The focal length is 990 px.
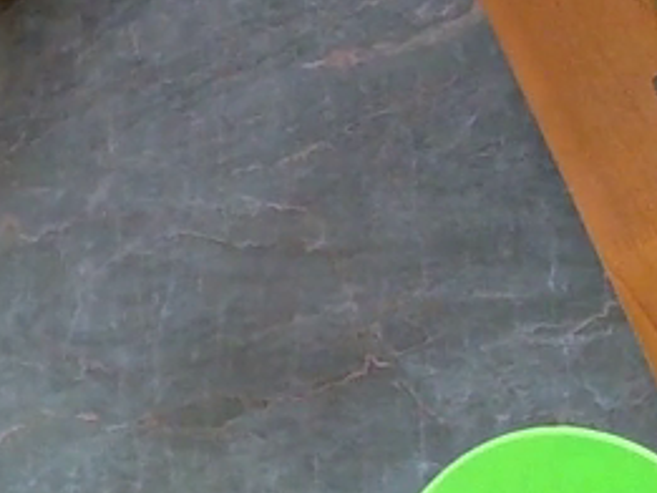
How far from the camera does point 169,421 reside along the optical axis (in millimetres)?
486

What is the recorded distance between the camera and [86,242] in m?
0.56

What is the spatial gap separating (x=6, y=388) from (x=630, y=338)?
342mm

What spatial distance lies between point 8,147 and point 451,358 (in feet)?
1.12

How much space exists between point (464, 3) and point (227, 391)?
0.723 ft

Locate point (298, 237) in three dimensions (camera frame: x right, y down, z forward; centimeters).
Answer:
(-1.6, -0.5, 48.6)

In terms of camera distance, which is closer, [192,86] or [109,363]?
[109,363]

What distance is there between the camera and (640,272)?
14.87 inches

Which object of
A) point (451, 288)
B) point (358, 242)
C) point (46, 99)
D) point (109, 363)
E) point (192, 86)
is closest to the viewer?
point (451, 288)

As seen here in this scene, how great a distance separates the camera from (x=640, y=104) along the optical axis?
0.40 meters

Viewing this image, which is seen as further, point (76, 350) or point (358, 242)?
point (76, 350)

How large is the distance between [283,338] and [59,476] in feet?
0.48

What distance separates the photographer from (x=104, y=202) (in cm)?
56.1

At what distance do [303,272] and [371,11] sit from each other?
5.63 inches

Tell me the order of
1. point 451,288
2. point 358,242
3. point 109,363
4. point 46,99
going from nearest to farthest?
1. point 451,288
2. point 358,242
3. point 109,363
4. point 46,99

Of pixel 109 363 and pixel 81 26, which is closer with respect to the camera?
pixel 109 363

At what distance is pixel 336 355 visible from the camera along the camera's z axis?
0.45 meters

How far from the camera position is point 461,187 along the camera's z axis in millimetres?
450

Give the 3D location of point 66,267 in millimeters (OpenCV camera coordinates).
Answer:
(-151, 12, 557)

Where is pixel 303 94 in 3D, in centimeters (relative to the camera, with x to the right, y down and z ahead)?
(-1.4, -8.0, 51.4)

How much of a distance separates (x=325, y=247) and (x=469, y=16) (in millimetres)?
131

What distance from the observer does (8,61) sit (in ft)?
2.13

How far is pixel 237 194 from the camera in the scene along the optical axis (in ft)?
1.68
